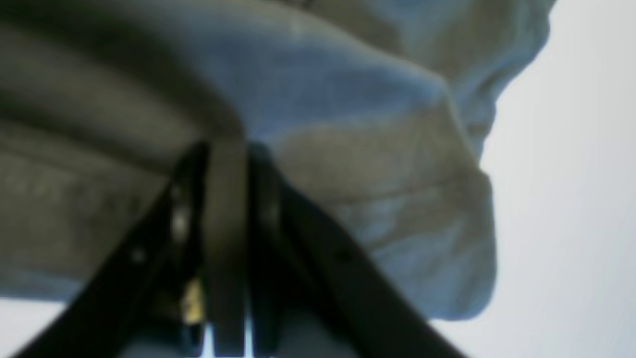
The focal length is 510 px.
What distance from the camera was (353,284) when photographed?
7.6 centimetres

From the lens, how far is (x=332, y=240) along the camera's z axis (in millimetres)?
86

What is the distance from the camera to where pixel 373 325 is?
68mm

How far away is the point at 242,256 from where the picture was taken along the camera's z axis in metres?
0.090
